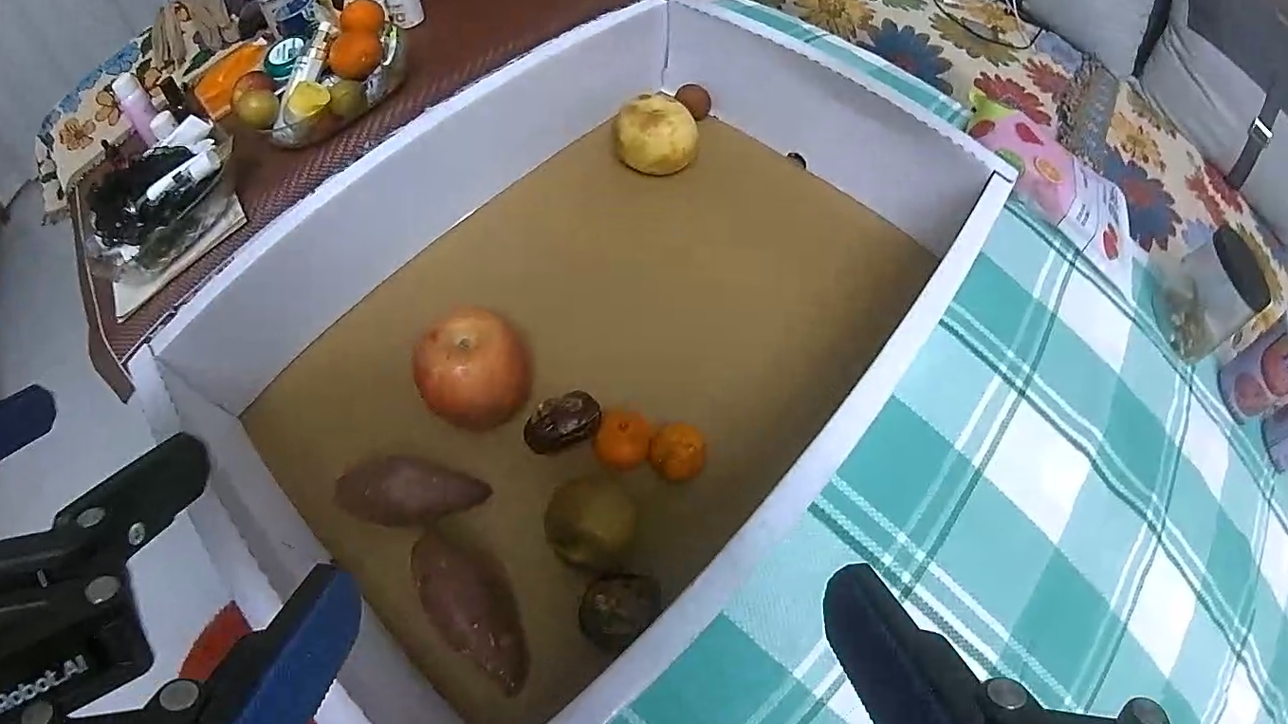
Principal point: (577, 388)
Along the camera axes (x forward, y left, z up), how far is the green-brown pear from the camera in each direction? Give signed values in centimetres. (27.8, -0.1, -5.5)
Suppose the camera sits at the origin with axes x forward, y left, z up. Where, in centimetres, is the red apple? (30.6, 6.2, 2.0)
